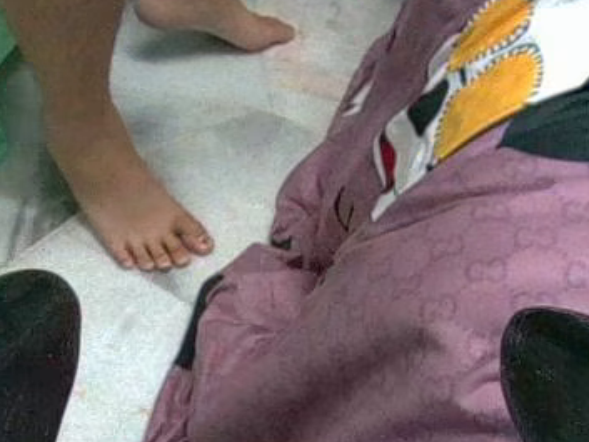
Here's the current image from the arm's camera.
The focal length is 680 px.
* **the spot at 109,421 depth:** 0.651 meters.
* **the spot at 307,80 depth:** 0.957 meters.
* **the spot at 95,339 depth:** 0.701 meters.
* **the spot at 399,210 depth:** 0.358 meters.
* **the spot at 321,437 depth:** 0.315 meters.
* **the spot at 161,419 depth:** 0.634 meters.
